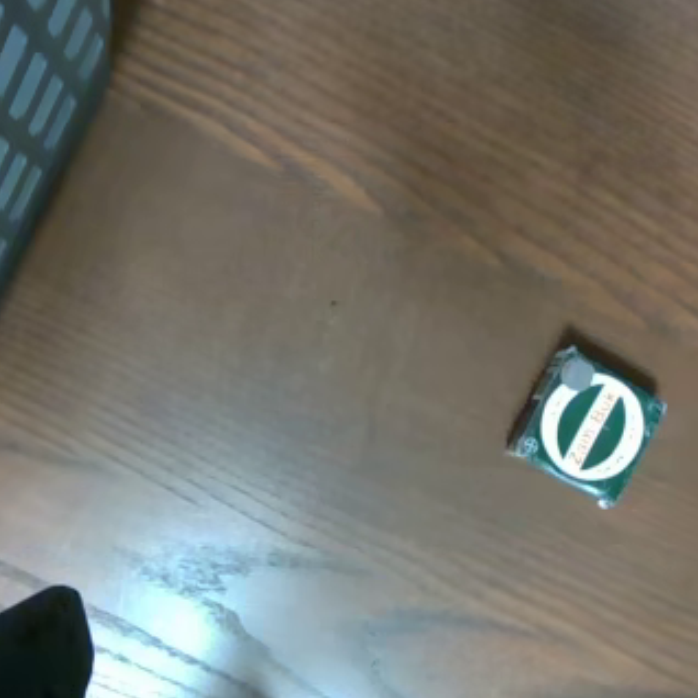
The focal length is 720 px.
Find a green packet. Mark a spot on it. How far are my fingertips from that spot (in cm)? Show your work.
Where the fingertips would meet: at (421, 631), depth ~ 9.5 cm
Green packet: at (589, 420), depth ~ 37.7 cm
Forward = object depth - fingertip depth = 37.7 - 9.5 = 28.2 cm
Right of the fingertips ~ 8.6 cm
Down from the fingertips ~ -1.2 cm
Straight-line distance = sqrt(forward**2 + right**2 + down**2) = sqrt(28.2**2 + 8.6**2 + (-1.2)**2) = 29.5 cm
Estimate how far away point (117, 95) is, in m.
0.37
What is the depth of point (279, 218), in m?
0.38
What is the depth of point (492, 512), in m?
0.40
